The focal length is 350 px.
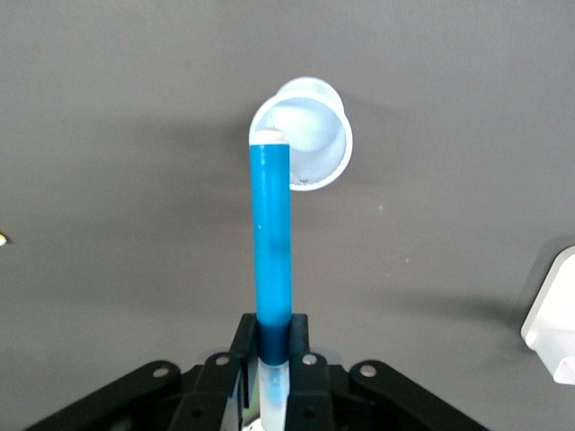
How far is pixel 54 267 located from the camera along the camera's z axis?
537 millimetres

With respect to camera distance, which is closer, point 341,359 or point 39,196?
point 39,196

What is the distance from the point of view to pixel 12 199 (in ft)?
1.60

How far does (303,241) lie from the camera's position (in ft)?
1.53

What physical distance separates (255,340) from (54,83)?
0.42 m

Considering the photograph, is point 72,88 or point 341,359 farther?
point 341,359

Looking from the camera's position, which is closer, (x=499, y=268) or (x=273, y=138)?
(x=273, y=138)

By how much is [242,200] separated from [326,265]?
0.14 meters

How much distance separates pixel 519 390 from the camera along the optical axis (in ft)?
1.79

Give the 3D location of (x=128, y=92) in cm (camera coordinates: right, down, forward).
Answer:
(-18.8, -14.4, 40.1)

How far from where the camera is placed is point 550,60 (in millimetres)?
340

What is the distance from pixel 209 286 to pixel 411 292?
292 millimetres

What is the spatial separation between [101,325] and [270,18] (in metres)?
0.54

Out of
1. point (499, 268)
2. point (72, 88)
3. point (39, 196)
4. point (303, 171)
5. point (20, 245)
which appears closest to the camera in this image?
point (303, 171)

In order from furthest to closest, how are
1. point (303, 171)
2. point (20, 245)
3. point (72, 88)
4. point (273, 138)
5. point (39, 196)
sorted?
point (20, 245), point (39, 196), point (72, 88), point (303, 171), point (273, 138)

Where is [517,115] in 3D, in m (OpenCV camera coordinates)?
(0.242, -0.108, 0.365)

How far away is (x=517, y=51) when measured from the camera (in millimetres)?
340

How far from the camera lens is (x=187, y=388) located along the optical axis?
0.11 metres

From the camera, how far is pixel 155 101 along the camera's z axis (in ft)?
1.32

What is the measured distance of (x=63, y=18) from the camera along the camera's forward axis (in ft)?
1.22

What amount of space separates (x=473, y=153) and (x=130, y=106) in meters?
0.40

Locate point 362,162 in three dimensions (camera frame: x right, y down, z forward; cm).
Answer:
(8.5, -6.4, 40.7)

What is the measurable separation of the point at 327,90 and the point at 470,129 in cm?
16.3
